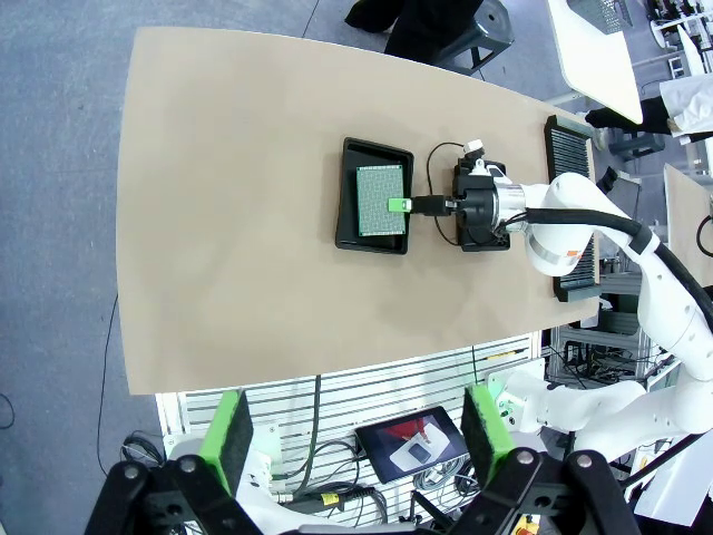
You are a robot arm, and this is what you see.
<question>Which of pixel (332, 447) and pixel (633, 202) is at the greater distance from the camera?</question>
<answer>pixel (633, 202)</answer>
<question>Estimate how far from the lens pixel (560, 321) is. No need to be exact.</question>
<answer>about 98 centimeters</answer>
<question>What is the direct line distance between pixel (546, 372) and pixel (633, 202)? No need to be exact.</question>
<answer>about 195 centimeters</answer>
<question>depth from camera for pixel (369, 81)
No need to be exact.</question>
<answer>about 70 centimeters</answer>
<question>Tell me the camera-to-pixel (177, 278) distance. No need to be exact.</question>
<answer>about 57 centimeters</answer>
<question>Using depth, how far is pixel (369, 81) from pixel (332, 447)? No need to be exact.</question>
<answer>about 77 centimeters</answer>
